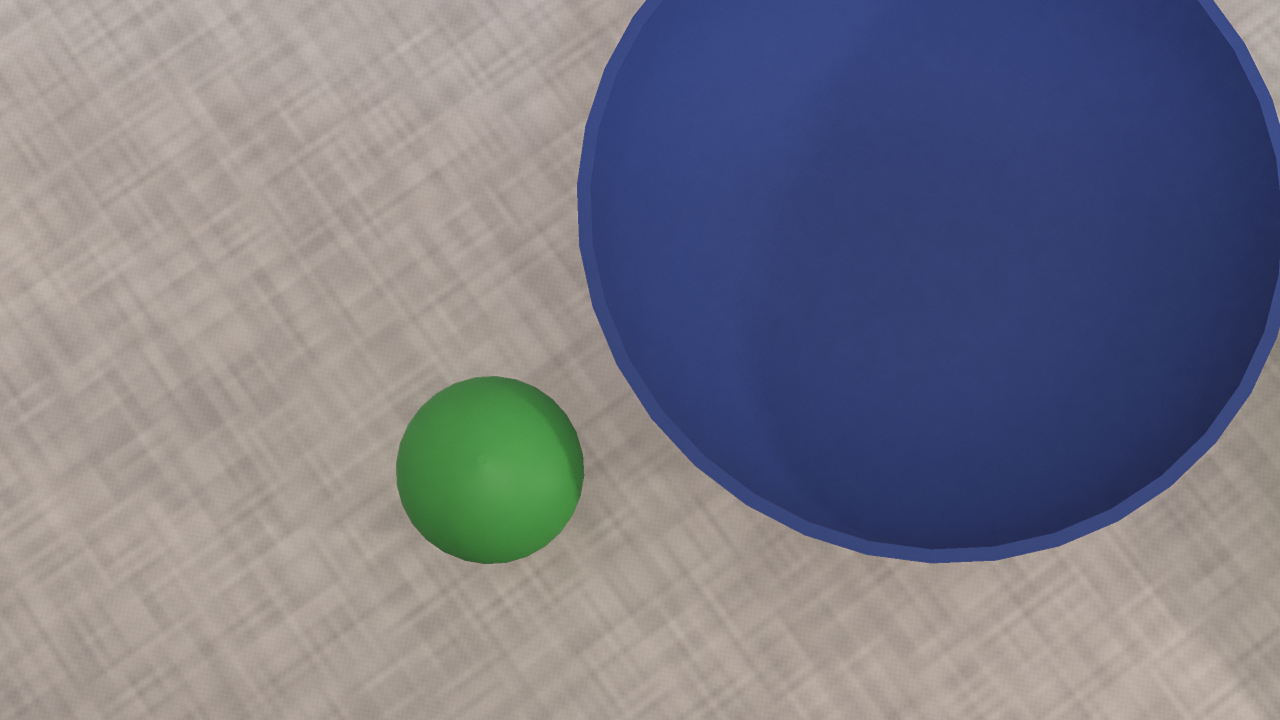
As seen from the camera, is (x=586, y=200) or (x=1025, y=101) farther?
(x=1025, y=101)

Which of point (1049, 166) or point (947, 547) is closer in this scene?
point (947, 547)

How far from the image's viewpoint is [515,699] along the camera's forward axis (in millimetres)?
384

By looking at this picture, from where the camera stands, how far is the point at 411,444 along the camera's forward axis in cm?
35.9

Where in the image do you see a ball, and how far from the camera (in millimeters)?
(490, 470), 350 millimeters

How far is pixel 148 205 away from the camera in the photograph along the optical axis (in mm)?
403

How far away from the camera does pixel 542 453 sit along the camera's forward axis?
0.355 metres

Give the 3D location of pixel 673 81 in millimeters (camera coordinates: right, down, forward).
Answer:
(8, -66, 384)

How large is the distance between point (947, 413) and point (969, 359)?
1.5cm

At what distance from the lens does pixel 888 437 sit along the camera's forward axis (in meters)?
0.386

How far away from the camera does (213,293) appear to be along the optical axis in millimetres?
399

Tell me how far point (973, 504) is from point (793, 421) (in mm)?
46

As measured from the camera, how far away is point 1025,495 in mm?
368

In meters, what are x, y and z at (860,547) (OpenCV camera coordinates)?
(0.047, 0.040, 0.346)

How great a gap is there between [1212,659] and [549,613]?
6.22 inches

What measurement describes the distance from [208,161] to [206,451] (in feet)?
0.238

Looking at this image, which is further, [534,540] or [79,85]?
[79,85]

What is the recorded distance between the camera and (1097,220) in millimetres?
397
